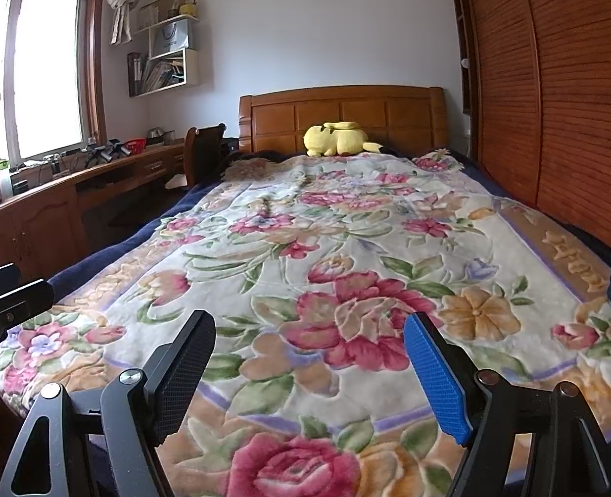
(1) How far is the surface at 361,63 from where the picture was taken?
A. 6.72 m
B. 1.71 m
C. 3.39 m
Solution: B
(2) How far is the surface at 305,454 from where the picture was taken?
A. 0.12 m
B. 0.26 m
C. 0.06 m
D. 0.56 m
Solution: B
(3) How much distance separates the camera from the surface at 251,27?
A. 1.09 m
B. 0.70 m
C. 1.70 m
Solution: C
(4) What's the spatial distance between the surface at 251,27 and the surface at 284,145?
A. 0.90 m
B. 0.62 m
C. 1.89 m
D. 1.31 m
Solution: A
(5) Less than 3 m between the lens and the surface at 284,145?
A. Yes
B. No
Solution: A
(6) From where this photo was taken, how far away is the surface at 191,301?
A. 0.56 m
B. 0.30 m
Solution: A
